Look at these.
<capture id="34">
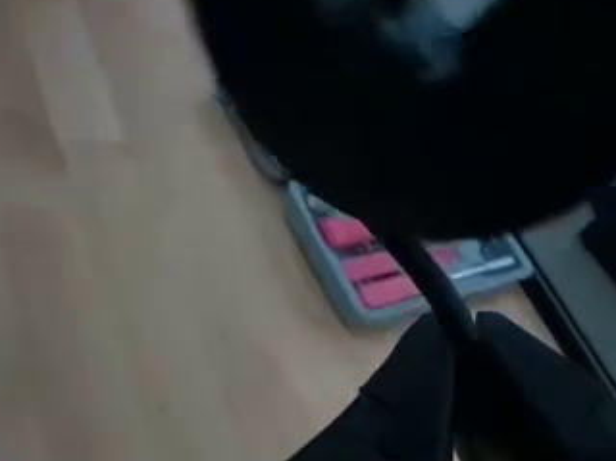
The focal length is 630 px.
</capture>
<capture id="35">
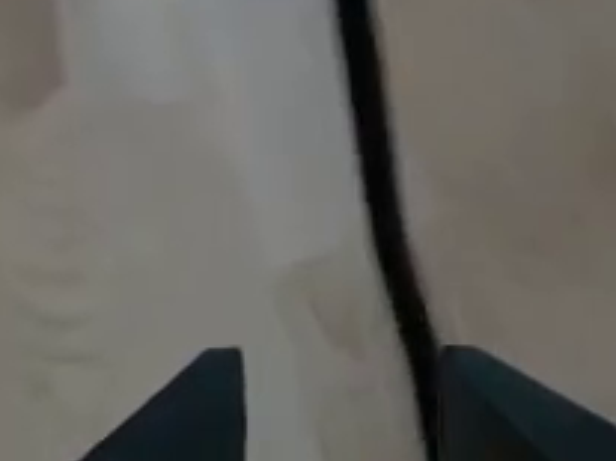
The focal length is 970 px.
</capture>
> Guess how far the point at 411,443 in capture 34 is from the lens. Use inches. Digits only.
2.4
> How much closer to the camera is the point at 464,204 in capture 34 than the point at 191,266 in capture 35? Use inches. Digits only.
6.0
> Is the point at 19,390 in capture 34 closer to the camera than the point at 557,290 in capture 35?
No.
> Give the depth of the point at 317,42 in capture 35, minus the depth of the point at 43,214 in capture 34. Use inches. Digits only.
-4.6
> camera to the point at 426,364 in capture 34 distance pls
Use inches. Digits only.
3.1
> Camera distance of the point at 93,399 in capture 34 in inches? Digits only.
13.0
